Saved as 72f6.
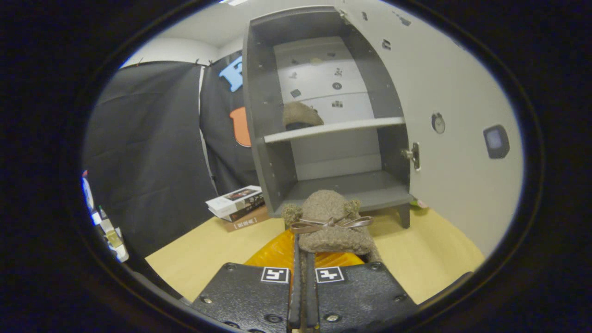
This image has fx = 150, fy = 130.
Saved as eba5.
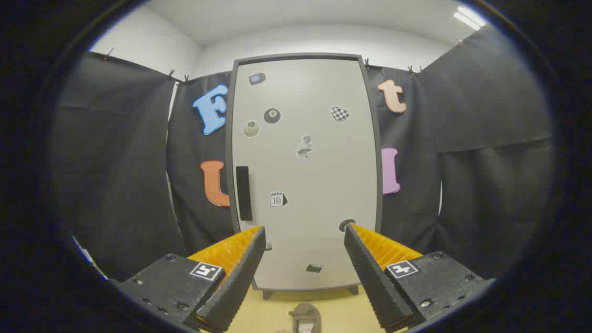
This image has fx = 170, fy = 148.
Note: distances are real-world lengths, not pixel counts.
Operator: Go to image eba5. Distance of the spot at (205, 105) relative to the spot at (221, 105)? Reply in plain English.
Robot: Straight-line distance, the spot at (221, 105) to the spot at (205, 105): 16.3 cm.
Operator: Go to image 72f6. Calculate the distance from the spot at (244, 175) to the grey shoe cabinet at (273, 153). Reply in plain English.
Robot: Straight-line distance, the spot at (244, 175) to the grey shoe cabinet at (273, 153): 58.6 cm.
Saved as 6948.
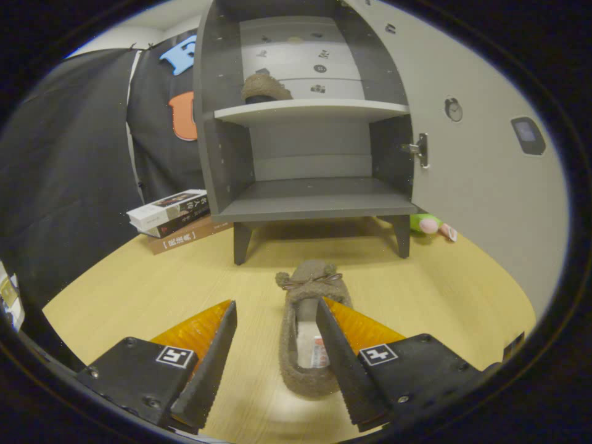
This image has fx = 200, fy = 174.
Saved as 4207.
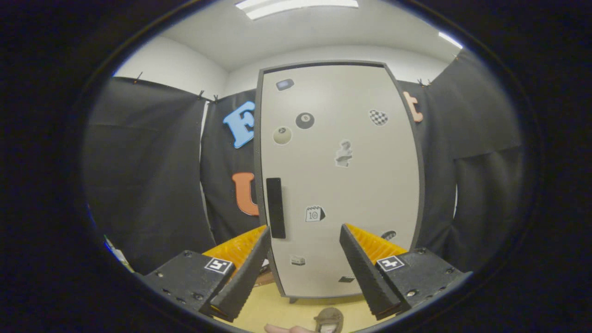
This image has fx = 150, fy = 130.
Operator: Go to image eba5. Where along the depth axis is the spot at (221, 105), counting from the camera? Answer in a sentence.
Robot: In camera coordinates, the spot at (221, 105) has a depth of 106.2 cm.
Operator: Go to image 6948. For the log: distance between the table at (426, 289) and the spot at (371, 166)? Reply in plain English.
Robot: Straight-line distance, the table at (426, 289) to the spot at (371, 166): 45.3 cm.
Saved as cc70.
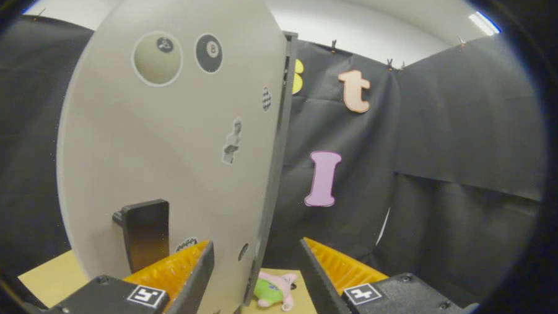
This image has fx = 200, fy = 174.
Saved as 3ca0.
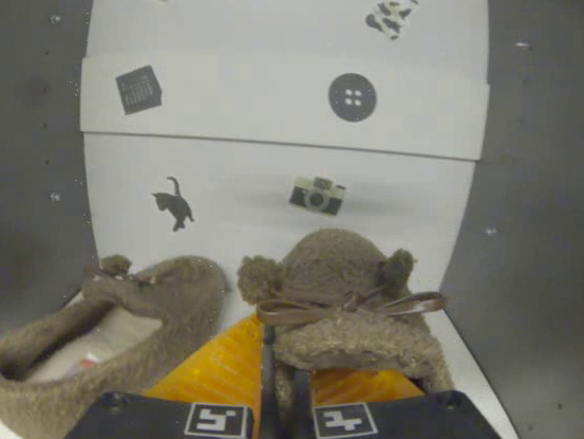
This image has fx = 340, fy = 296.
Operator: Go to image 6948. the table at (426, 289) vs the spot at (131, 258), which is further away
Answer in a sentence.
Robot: Of the table at (426, 289) and the spot at (131, 258), the more remote from the camera is the spot at (131, 258).
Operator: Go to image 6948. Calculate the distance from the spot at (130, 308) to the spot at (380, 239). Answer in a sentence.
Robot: The actual distance between the spot at (130, 308) and the spot at (380, 239) is close to 61.2 cm.
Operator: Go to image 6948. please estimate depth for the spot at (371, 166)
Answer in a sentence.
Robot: The spot at (371, 166) lies at roughly 58.7 cm from the camera.
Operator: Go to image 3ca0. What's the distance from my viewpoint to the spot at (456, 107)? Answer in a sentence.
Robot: Measured from the camera, the spot at (456, 107) is 24.8 cm away.
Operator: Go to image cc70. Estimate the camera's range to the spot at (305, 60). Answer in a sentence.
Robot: The spot at (305, 60) sits 108.2 cm from the camera.
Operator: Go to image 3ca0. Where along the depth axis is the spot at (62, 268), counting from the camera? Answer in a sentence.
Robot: The range from the camera to the spot at (62, 268) is 25.3 cm.
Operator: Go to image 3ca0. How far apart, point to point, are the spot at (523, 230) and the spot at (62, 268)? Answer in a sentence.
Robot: The spot at (523, 230) and the spot at (62, 268) sit about 37.6 cm from each other.
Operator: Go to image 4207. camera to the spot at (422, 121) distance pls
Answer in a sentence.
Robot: The distance between the lens and the spot at (422, 121) is 86.2 cm.
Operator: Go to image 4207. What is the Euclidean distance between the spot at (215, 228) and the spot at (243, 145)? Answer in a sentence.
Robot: Measured in 3D, the distance from the spot at (215, 228) to the spot at (243, 145) is 85.1 cm.
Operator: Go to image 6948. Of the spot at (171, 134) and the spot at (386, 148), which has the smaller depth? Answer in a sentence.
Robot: Looking at the spot at (171, 134) and the spot at (386, 148), what sits nearer the lens is the spot at (386, 148).
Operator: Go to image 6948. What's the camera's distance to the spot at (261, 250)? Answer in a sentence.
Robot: From the lens, the spot at (261, 250) is about 47.7 cm away.
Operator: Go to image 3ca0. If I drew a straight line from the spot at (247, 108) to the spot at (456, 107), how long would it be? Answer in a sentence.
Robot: Going straight from the spot at (247, 108) to the spot at (456, 107) covers 17.5 cm.
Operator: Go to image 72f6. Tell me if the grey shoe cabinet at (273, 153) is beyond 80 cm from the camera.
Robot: no
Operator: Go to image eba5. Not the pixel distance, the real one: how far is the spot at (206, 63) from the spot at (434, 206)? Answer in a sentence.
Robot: From the spot at (206, 63) to the spot at (434, 206) it is 280.6 cm.
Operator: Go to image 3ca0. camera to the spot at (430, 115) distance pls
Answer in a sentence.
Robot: The depth at the spot at (430, 115) is 25.1 cm.
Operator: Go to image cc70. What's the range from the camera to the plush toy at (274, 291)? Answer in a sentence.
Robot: The plush toy at (274, 291) has a depth from the camera of 59.8 cm.
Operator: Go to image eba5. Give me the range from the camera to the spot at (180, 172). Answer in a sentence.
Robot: Measured from the camera, the spot at (180, 172) is 105.6 cm away.
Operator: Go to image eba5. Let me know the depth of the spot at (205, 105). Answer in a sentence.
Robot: From the look of it, the spot at (205, 105) is 107.5 cm from the camera.
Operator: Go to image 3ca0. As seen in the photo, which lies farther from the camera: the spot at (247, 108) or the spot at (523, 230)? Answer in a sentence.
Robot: From the camera's viewpoint, the farther of the spot at (247, 108) and the spot at (523, 230) is the spot at (247, 108).
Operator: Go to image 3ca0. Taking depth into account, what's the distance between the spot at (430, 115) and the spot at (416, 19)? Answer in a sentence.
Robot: Measured point to point, the spot at (430, 115) and the spot at (416, 19) are 9.5 cm apart.
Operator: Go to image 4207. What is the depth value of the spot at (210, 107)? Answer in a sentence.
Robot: The range from the camera to the spot at (210, 107) is 113.6 cm.
